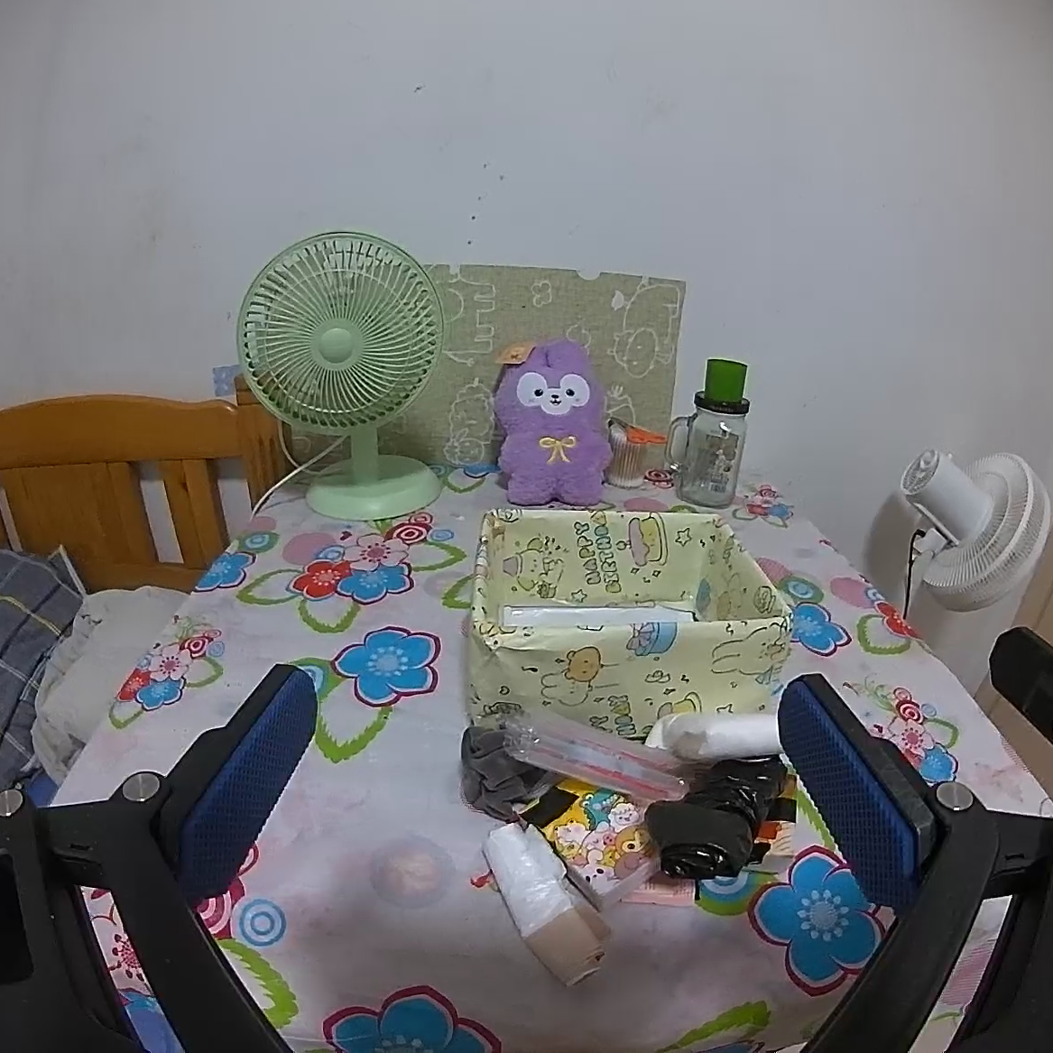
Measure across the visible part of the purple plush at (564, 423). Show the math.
Real span ≈ 13.0 cm
Endpoints: (502, 428), (605, 420)
Span in pixels = √((605 - 502)² + (428 - 420)²) = 103 px
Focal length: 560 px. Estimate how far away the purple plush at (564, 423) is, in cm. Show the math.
Distance from the camera = focal length · real span / span in pixels = 560 · 13.0 / 103 = 70.7 cm
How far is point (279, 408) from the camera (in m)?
0.534
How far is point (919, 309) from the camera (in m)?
0.750
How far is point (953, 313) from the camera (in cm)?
75.3
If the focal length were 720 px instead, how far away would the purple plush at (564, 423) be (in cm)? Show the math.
Distance from the camera = focal length · real span / span in pixels = 720 · 13.0 / 103 = 90.9 cm
